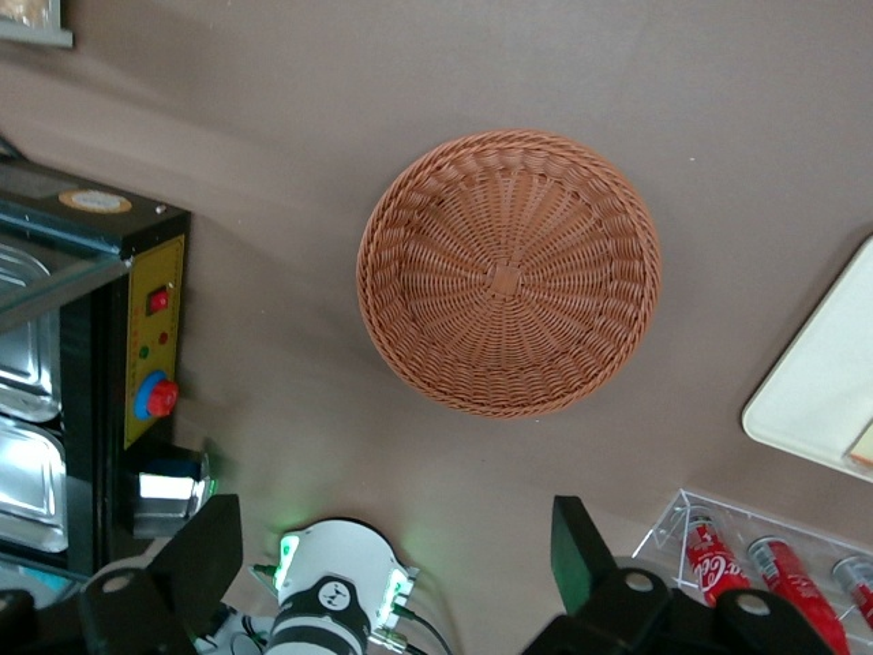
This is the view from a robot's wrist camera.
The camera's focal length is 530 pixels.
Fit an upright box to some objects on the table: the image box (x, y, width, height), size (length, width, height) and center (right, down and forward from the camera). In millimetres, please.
1. round wicker basket: [357, 130, 303, 288], [281, 281, 57], [70, -49, 538] mm

